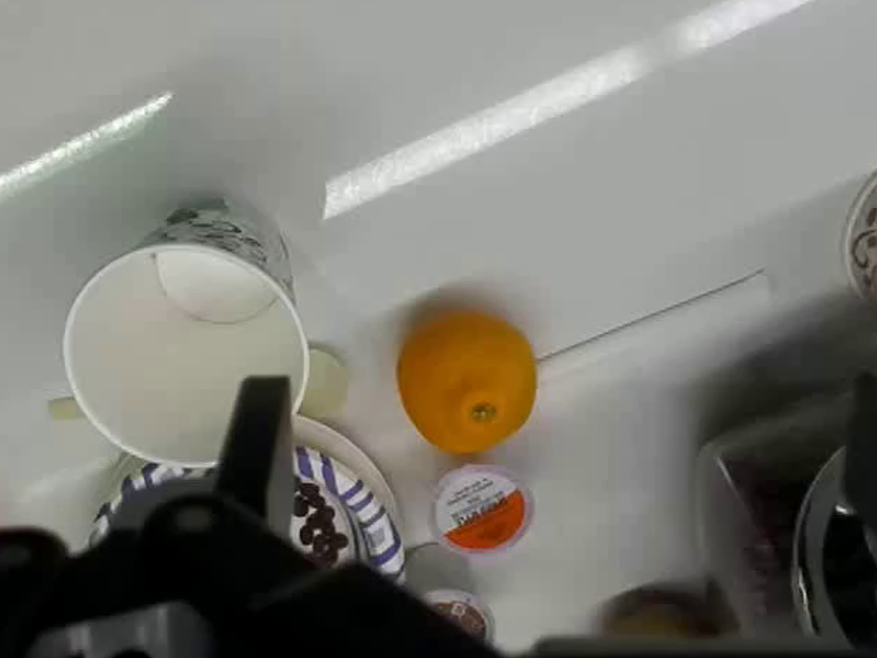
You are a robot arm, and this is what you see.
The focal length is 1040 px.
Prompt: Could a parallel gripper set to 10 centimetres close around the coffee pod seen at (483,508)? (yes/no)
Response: Yes

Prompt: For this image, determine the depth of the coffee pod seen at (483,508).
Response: 47.2 centimetres

